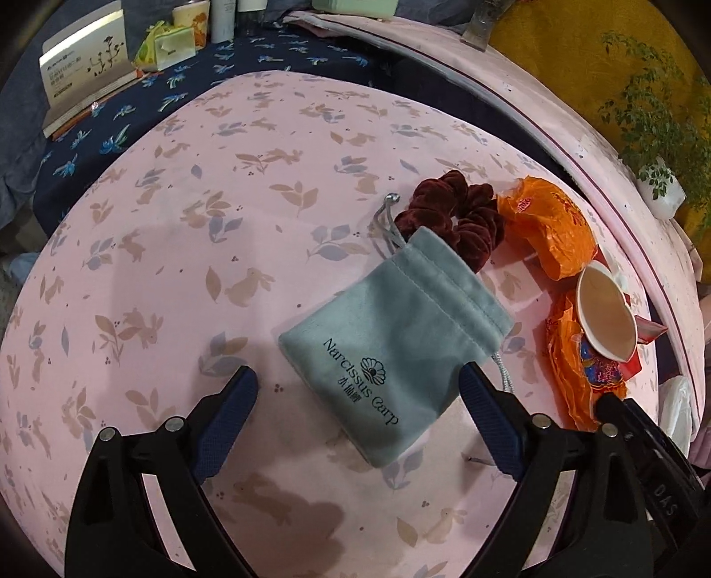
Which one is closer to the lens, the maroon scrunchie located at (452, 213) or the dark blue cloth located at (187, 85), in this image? maroon scrunchie
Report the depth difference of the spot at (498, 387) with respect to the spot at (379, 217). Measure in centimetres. -3.6
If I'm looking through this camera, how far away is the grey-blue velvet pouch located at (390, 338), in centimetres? 12.7
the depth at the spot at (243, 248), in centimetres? 14.4
